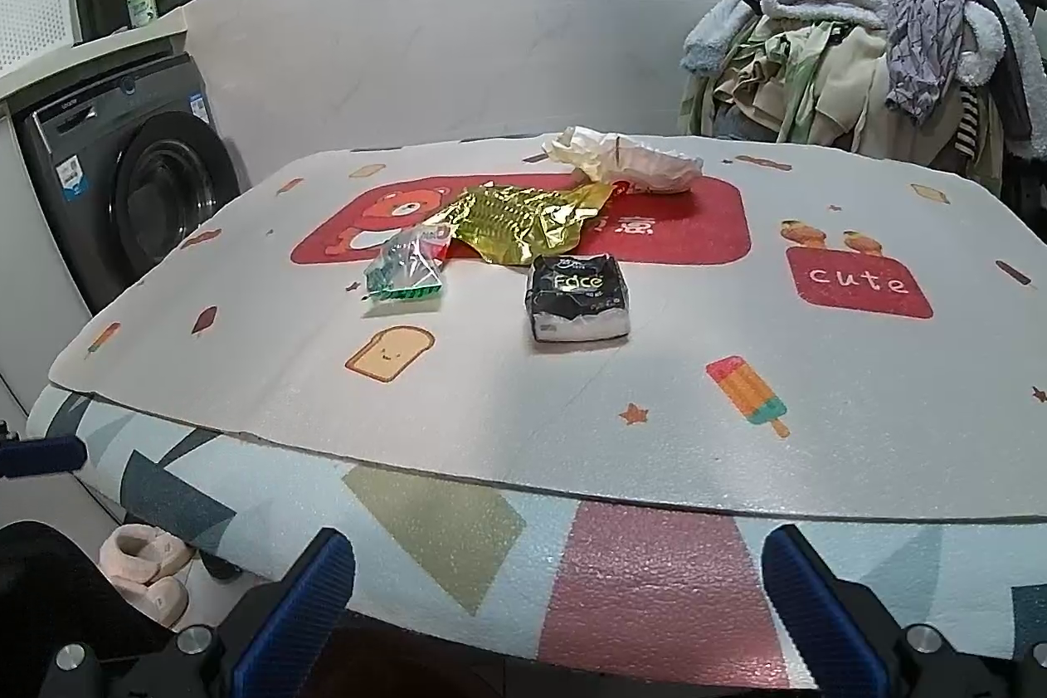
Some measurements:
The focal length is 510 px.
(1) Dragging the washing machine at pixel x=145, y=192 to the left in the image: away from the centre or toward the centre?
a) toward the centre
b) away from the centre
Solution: b
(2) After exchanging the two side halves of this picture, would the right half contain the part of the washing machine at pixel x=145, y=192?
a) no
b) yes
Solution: b
